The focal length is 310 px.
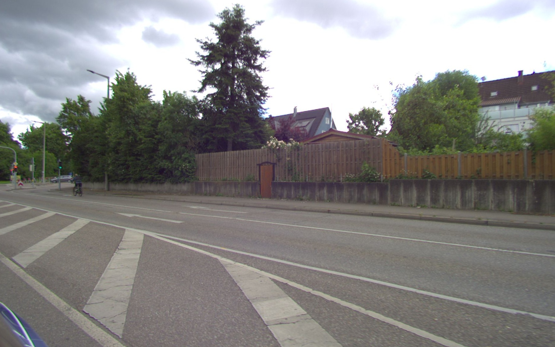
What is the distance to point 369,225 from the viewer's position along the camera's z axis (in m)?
8.95

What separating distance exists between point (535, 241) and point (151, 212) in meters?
13.0

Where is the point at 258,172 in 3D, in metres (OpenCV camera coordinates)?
(-1.12, -0.08, 17.90)

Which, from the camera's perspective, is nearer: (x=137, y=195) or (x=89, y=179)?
(x=137, y=195)

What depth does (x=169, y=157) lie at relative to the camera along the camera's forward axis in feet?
71.6

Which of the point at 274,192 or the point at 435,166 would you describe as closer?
the point at 435,166

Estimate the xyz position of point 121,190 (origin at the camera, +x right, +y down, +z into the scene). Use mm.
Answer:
(-14449, 1559, 28203)

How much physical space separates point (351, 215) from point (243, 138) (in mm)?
11185

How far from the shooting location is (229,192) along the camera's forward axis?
62.5ft

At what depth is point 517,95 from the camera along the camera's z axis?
125 ft

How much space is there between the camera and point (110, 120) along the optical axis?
27.5m

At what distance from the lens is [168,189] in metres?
23.3

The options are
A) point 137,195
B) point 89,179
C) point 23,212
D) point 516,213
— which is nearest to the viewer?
point 516,213

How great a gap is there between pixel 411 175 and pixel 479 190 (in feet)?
7.69

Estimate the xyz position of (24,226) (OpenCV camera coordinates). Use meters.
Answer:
(-8.31, 1.68, 9.87)

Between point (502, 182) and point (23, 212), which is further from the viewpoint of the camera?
point (23, 212)

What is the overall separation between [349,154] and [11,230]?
12741mm

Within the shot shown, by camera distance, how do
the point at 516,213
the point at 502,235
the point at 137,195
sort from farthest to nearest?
the point at 137,195
the point at 516,213
the point at 502,235

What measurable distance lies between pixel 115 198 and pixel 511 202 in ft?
77.4

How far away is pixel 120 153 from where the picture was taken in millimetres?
25824

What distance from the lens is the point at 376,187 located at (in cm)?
1334

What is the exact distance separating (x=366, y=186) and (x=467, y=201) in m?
3.74

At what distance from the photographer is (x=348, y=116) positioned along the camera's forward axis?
71.1 feet
